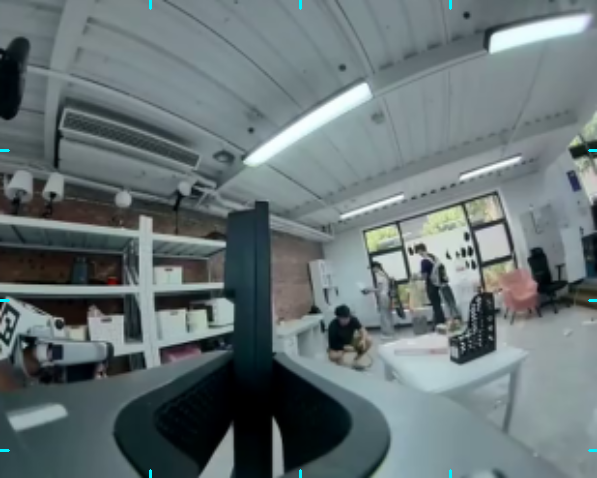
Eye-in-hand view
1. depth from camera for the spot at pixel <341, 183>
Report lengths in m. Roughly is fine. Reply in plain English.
That's 3.5 metres.
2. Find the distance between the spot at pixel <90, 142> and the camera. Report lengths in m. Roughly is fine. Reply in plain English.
Depth: 1.1 metres.
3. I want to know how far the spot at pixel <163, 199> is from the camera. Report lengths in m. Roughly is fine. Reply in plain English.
The depth is 2.0 metres.
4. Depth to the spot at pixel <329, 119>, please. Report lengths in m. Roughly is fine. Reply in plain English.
1.5 metres or so.
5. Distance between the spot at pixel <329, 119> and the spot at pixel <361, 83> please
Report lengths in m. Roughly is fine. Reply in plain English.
They're about 0.4 metres apart.
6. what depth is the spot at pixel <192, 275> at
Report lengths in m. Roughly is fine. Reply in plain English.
Estimated at 2.2 metres.
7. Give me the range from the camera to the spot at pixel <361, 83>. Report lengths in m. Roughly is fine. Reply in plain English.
That's 1.2 metres.
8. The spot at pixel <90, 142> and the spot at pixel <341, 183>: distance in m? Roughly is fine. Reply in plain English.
Best guess: 3.4 metres.
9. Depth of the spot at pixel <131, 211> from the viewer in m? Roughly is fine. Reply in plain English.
Estimated at 1.7 metres.
